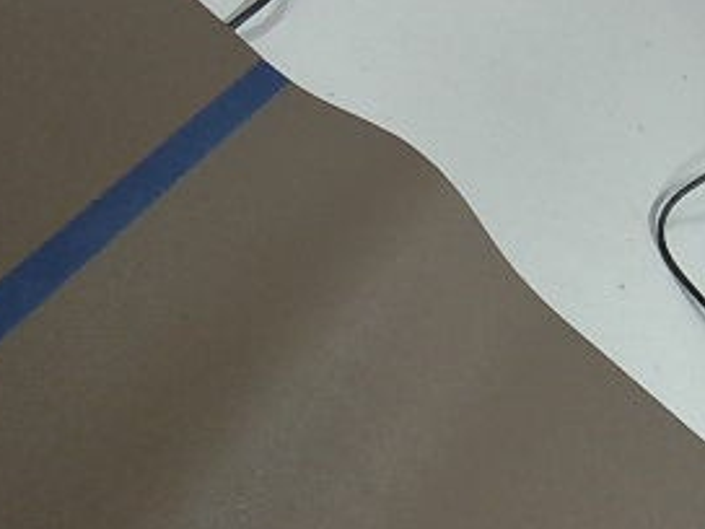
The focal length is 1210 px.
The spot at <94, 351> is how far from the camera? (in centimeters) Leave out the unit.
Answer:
27.1
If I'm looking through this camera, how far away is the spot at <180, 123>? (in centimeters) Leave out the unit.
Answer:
31.7
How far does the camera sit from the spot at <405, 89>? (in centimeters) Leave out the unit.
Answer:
53.6
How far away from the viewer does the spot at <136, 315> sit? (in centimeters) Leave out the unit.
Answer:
28.1
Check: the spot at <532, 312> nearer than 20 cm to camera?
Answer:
Nope.
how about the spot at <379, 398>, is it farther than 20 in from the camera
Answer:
Nope.
